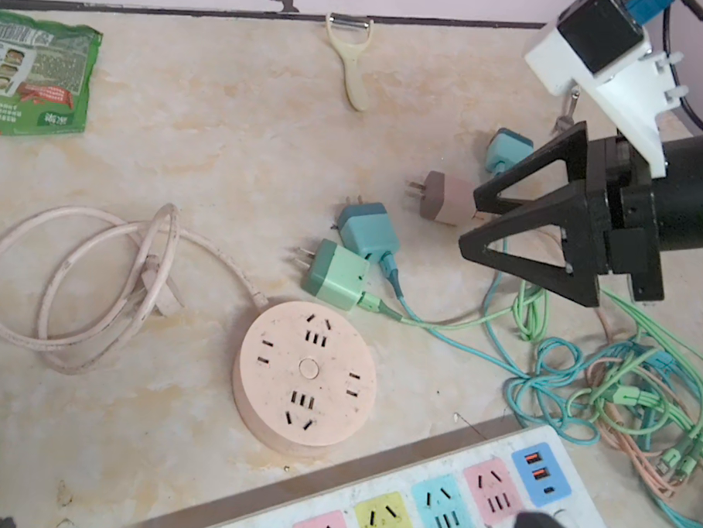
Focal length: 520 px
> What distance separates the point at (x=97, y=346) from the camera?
34.8 centimetres
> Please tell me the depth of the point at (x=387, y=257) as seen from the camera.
46.4 centimetres
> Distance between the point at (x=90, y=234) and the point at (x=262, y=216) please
14.9 centimetres
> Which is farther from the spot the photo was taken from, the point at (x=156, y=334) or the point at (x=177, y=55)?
the point at (x=177, y=55)
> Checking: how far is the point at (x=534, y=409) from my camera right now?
45.9 centimetres
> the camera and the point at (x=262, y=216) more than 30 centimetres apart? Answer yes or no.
yes
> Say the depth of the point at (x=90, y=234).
38.8 centimetres
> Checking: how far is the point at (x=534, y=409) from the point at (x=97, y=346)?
35.0 centimetres
